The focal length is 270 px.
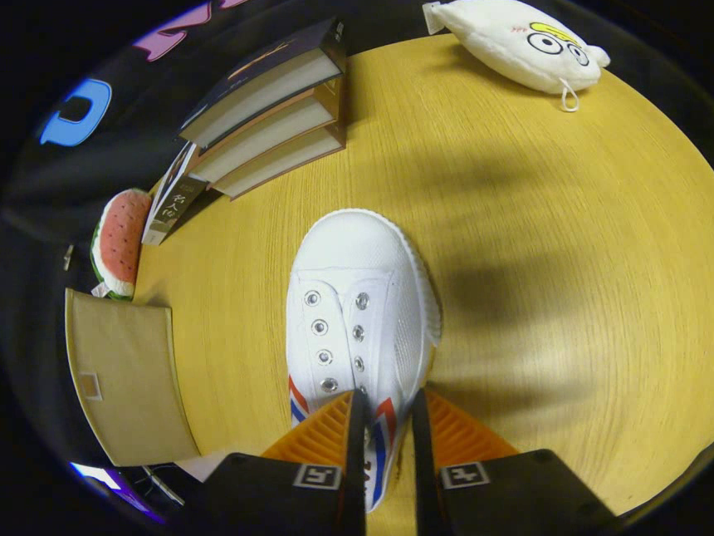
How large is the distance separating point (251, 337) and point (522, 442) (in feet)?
0.81

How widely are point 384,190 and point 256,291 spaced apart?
6.17 inches

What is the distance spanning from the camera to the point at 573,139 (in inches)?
5.44

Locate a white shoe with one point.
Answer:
(359, 303)

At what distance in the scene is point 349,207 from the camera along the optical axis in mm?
218

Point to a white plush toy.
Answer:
(521, 41)

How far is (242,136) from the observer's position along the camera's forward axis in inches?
8.23

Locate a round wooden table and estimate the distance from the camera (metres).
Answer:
(559, 253), 0.133 metres

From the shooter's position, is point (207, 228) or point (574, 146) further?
point (207, 228)

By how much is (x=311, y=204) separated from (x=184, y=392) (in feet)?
1.15

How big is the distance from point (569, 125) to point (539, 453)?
0.833 feet

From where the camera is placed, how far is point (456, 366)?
0.15 m

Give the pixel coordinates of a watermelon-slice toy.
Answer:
(120, 243)

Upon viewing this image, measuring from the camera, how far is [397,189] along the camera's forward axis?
20.1cm

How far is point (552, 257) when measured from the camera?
0.14 metres

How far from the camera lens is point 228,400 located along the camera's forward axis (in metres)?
0.25

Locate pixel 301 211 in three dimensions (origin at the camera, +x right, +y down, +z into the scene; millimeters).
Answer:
(-52, -60, 244)

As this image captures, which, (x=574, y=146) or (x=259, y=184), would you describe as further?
(x=259, y=184)

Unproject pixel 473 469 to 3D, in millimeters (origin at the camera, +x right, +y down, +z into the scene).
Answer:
(33, 69, 54)

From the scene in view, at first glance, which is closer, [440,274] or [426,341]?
[426,341]

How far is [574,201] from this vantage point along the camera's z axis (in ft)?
0.44
